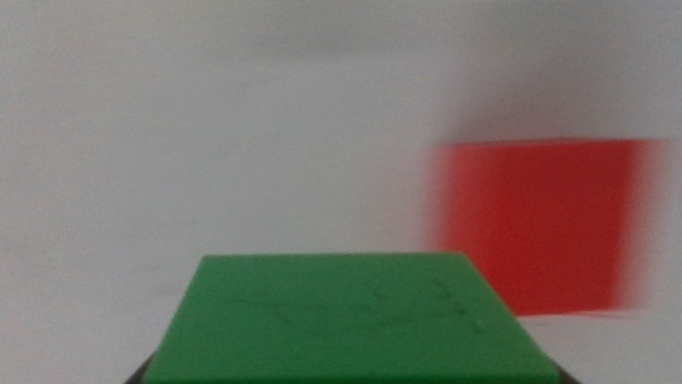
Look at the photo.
- I need to know which is nearer the camera, the point at (219, 340) or the point at (14, 357). Format: JSON
- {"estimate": "point at (219, 340)"}
- Measure the point at (375, 188) to the point at (557, 171), straight line. Give it in centimeters. Format: JSON
- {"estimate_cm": 6.5}
- The point at (375, 188) or the point at (557, 171), which one's closer? Format: JSON
- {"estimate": "point at (557, 171)"}
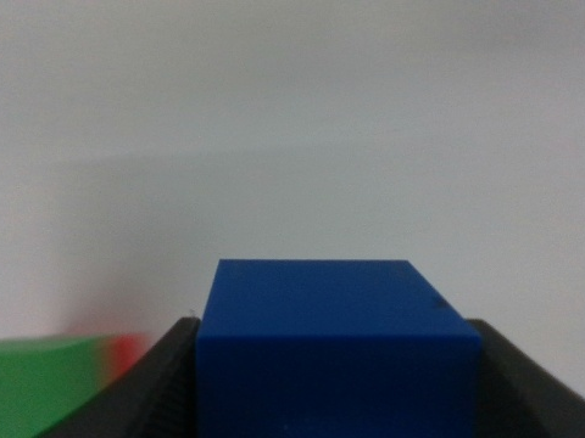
- I need to know which is nearer the camera, the point at (313, 28) or the point at (150, 391). Format: JSON
- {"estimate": "point at (150, 391)"}
- Measure the point at (70, 129) to the point at (150, 391), straight line. Give it in centimeters. Format: JSON
- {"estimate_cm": 27.4}
- The point at (367, 309) or the point at (70, 129), which one's closer? Format: JSON
- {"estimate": "point at (367, 309)"}
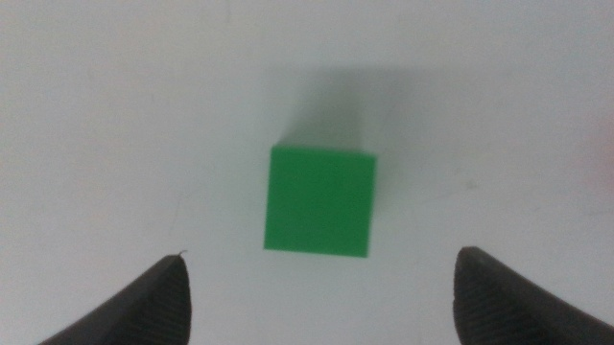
- I need to know which is nearer the camera, the point at (272, 166) or the point at (206, 156). Format: JSON
- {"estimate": "point at (272, 166)"}
- Measure the point at (206, 156) to the point at (186, 103), straight line. Give it in centimeters. Format: JSON
- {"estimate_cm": 3.2}
- The point at (334, 164) or the point at (347, 310), which one's closer? Format: JSON
- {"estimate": "point at (334, 164)"}
